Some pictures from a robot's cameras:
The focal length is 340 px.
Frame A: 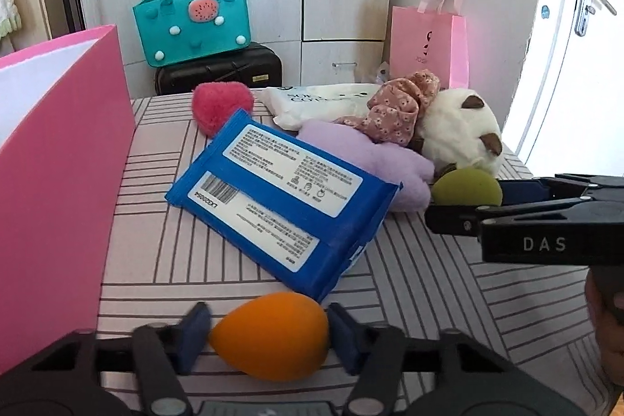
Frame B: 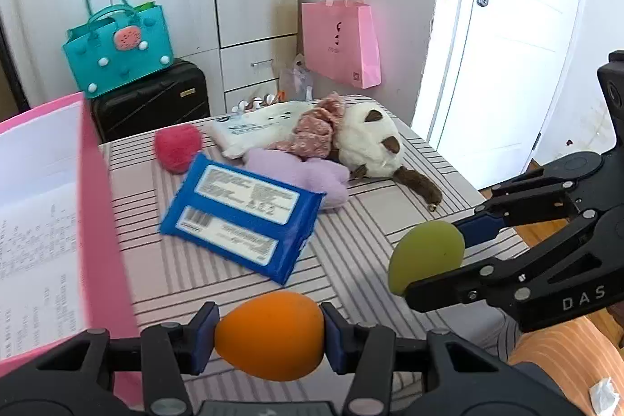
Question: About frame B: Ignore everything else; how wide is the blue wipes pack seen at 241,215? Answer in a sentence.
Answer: The blue wipes pack seen at 241,215 is roughly 7.7 centimetres across.

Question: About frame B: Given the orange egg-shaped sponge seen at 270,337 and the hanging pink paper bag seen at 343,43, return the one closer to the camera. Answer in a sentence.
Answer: Of the orange egg-shaped sponge seen at 270,337 and the hanging pink paper bag seen at 343,43, the shallower in depth is the orange egg-shaped sponge.

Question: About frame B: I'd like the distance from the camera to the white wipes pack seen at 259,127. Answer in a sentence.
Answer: The range from the camera to the white wipes pack seen at 259,127 is 37.8 centimetres.

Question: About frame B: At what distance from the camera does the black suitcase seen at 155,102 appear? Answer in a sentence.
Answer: The black suitcase seen at 155,102 lies at roughly 87.8 centimetres from the camera.

